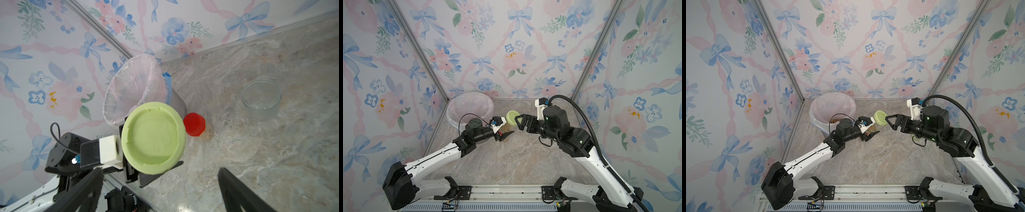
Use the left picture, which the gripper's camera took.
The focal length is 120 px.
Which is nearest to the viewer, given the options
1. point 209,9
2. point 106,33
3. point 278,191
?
point 278,191

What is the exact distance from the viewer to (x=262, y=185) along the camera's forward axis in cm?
32.9

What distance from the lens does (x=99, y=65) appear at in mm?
744

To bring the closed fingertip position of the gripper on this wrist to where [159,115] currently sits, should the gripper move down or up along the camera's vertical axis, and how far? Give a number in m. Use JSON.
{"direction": "up", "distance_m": 0.040}

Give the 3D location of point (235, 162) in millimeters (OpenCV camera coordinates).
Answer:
(237, 171, 384)

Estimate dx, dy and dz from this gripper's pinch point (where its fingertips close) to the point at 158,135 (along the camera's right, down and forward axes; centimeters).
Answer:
(-0.5, -1.7, 4.8)

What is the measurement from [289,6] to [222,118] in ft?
1.399

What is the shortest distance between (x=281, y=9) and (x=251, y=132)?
1.397ft

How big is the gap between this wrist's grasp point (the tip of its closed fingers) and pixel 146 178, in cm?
12.2

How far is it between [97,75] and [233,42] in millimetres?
764

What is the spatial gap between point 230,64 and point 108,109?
551 millimetres

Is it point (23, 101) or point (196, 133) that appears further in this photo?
point (23, 101)

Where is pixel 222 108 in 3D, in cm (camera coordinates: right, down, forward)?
(24.2, 0.7, 47.6)

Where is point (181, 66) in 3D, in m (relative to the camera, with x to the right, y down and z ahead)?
(0.117, -0.222, 0.715)

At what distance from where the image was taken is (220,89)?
512mm

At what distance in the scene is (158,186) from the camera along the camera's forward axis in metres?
0.510

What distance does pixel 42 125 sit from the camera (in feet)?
1.760

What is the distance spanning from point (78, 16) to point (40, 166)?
729 mm

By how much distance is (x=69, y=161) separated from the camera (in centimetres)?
21.2

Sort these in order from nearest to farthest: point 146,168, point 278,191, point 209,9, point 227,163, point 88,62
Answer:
1. point 146,168
2. point 278,191
3. point 227,163
4. point 209,9
5. point 88,62

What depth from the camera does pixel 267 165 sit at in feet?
1.109

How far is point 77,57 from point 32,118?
0.343m

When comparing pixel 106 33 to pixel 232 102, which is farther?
pixel 106 33

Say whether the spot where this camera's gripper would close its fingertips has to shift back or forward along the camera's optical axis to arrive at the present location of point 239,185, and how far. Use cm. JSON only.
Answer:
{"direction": "back", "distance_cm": 2.3}

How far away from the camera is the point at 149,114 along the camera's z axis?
15.1cm

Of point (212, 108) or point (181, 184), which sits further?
point (212, 108)

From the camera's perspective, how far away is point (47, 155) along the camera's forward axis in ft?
1.801
